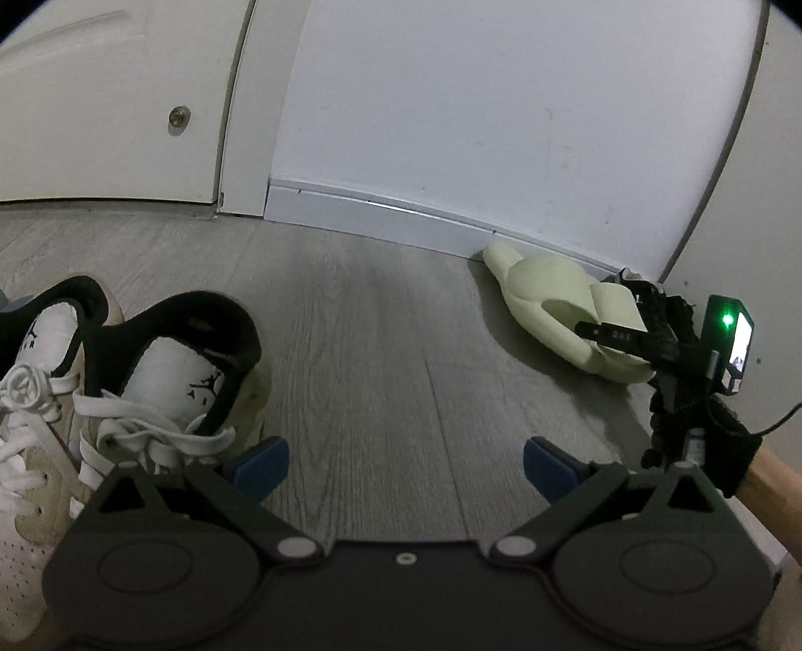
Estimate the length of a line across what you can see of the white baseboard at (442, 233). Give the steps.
Actual span: about 6.0 cm
Edges: (439, 251), (446, 212)
Span in pixels = sqrt((446 - 439)^2 + (251 - 212)^2) = 40 px
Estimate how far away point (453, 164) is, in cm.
49.0
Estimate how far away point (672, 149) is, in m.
0.488
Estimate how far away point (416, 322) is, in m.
0.403
